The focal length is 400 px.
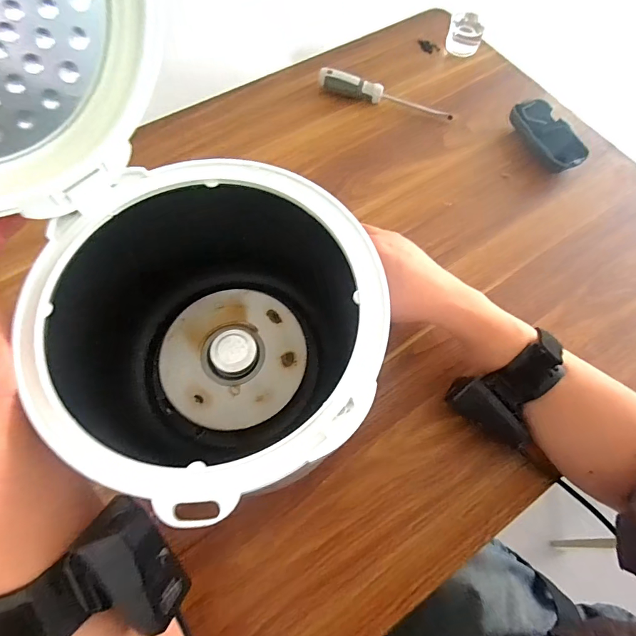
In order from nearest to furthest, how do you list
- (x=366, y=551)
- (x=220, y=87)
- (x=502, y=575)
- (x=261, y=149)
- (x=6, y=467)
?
1. (x=6, y=467)
2. (x=366, y=551)
3. (x=502, y=575)
4. (x=261, y=149)
5. (x=220, y=87)

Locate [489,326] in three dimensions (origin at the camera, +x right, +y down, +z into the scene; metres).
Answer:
(0.140, 0.007, 0.324)

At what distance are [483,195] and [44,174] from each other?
450 millimetres

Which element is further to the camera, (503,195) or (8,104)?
(503,195)

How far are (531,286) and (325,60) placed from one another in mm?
434

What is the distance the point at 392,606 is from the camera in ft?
1.055

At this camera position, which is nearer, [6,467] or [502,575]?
[6,467]

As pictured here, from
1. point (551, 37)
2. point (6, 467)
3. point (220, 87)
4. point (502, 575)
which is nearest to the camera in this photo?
point (6, 467)

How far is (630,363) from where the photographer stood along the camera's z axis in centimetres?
40.5

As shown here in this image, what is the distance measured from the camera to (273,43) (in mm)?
555

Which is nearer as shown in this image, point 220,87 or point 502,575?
point 502,575

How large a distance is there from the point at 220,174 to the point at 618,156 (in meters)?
0.547

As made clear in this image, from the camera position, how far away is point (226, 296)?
0.333 metres

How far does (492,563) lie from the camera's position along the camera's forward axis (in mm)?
400

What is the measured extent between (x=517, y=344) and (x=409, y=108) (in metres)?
0.380

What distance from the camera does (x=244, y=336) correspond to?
12.30 inches

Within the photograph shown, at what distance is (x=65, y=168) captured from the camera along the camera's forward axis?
9.00 inches

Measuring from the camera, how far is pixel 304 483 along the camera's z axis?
0.342 meters

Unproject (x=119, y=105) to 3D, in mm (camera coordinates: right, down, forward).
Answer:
(-116, -124, 232)

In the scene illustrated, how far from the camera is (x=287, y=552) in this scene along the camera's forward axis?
0.327 metres

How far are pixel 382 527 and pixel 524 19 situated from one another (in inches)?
83.88

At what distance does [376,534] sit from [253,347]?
191mm

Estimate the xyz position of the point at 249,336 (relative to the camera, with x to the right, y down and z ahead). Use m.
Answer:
(-0.054, 0.014, 0.314)
